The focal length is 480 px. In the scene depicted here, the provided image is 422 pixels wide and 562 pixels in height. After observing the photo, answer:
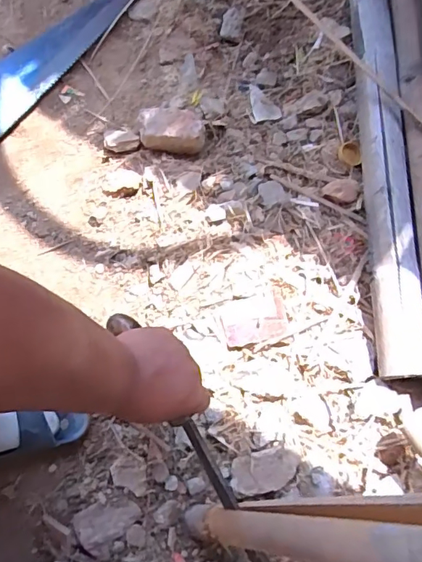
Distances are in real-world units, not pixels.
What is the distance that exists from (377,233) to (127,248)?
0.346m

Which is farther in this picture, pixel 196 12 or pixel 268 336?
pixel 196 12

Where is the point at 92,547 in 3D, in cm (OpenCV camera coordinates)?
(-13.5, 29.3, 55.9)

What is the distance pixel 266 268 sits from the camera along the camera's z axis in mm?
699

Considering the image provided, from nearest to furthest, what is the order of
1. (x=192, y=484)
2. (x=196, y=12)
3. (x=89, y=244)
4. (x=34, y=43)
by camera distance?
(x=192, y=484), (x=89, y=244), (x=34, y=43), (x=196, y=12)

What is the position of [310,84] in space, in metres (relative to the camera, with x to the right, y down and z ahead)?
(0.174, -0.358, 0.871)

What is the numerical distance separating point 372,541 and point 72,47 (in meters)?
0.820

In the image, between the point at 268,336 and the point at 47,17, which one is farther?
the point at 47,17

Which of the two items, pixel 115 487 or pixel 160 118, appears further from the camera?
pixel 160 118

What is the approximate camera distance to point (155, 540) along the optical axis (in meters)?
0.581

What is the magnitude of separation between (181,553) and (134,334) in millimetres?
287

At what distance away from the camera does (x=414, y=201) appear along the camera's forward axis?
2.338 feet

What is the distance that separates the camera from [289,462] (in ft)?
1.995

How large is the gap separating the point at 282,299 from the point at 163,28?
549mm

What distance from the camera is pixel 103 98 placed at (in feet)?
2.651

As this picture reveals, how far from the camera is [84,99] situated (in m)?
0.802

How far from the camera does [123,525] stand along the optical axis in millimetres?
572

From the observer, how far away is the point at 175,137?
73.9 cm

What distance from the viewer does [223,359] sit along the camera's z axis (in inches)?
25.51

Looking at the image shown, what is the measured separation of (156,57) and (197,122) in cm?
19.3

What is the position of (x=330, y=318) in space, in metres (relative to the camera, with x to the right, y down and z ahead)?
(0.157, 0.047, 0.695)

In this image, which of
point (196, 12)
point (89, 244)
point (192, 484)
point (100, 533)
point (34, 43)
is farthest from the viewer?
point (196, 12)

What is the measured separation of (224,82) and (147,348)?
581 millimetres
